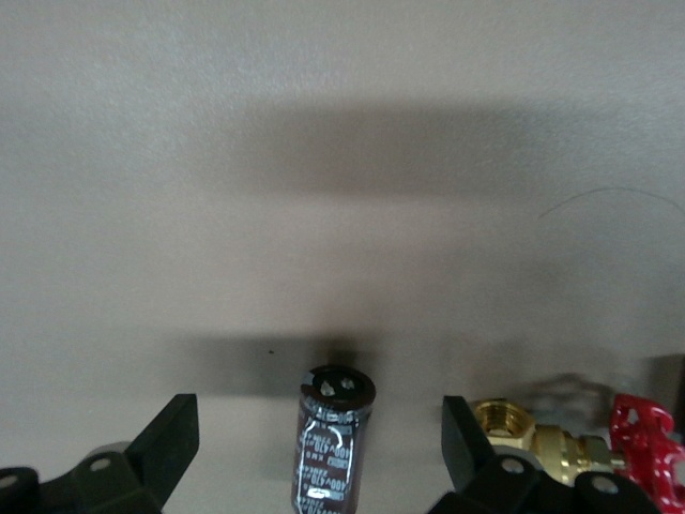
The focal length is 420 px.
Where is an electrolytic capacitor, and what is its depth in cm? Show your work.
Position in the image: (334, 439)
Endpoints: (297, 437), (362, 442)
Span in the image = sqrt((362 - 297)^2 + (442 - 437)^2) = 65 px
Actual span: about 2.6 cm
Depth = focal length * actual span / span in the image = 420 * 2.6 / 65 = 16.8 cm
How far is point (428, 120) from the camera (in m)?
0.149
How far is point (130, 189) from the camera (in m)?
0.156
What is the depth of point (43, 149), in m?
0.151
